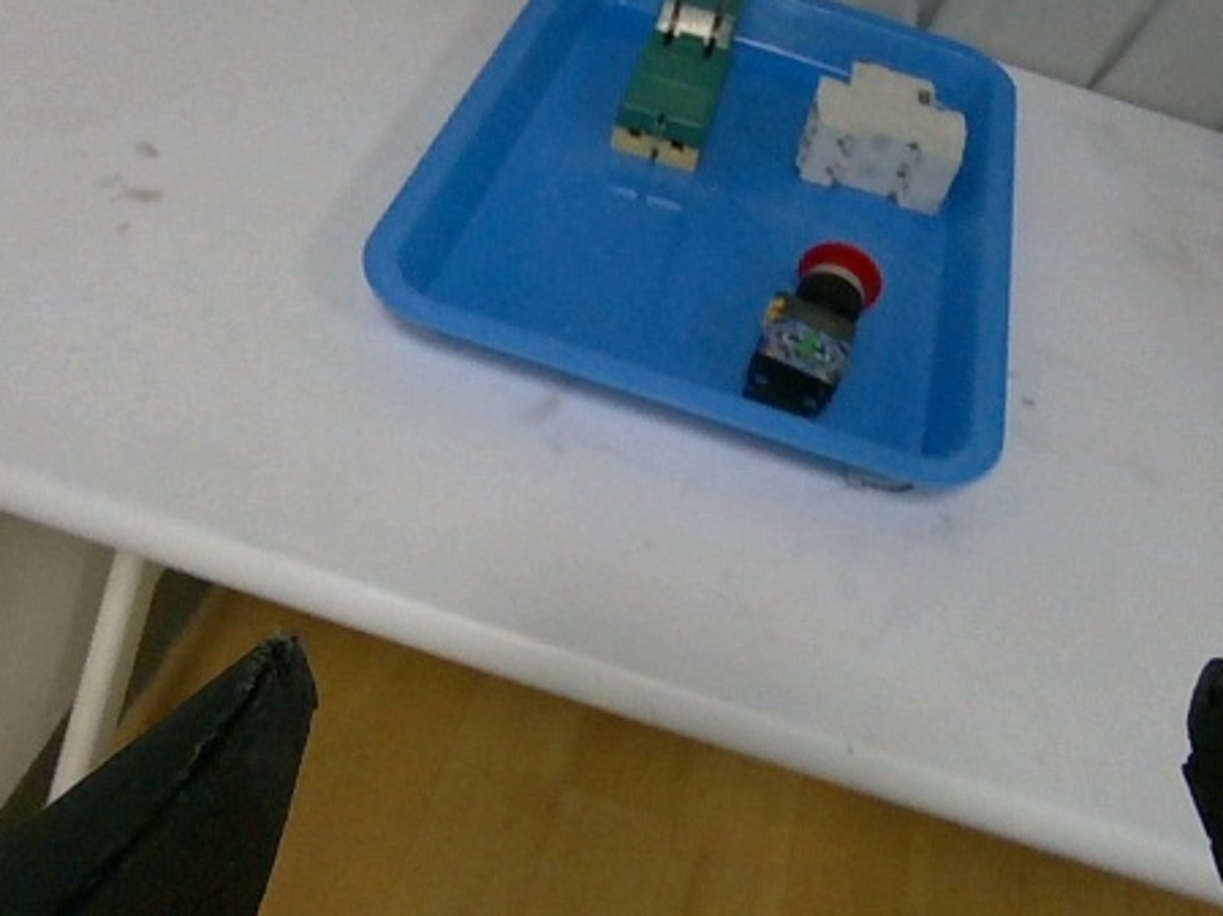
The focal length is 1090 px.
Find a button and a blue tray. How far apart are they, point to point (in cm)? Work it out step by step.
Button: at (813, 324), depth: about 43.9 cm
Blue tray: at (558, 254), depth: about 48.3 cm
Difference in the image plane: about 11.2 cm
Depth difference = 48.3 - 43.9 = 4.4 cm
Straight-line distance = sqrt(difference in the image plane^2 + depth difference^2) = sqrt(11.2^2 + 4.4^2) = 12.0 cm
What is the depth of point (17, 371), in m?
0.391
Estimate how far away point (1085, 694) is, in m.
0.394
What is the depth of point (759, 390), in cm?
43.7
